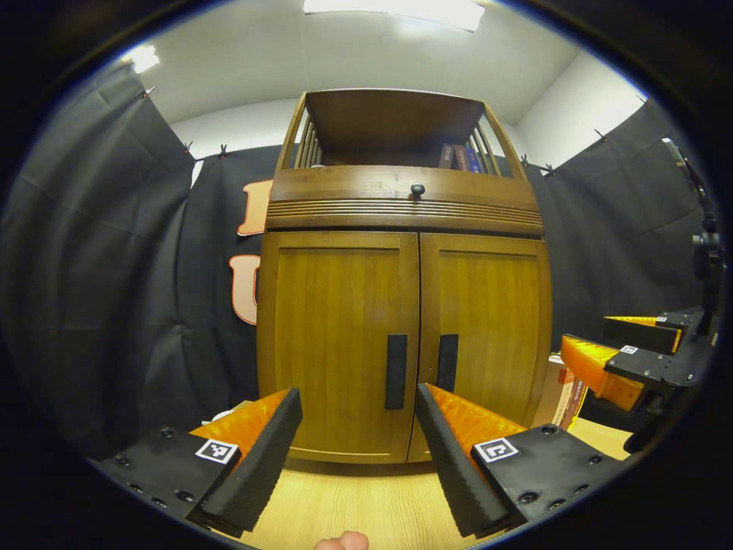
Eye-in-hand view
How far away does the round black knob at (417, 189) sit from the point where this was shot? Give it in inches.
about 15.9 inches
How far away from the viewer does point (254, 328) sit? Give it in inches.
about 34.1 inches
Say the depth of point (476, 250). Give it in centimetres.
about 40.2 centimetres
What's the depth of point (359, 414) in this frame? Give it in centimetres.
about 36.3 centimetres
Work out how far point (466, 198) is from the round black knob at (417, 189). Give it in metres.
about 0.105 metres
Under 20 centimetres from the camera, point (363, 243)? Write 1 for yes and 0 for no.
0
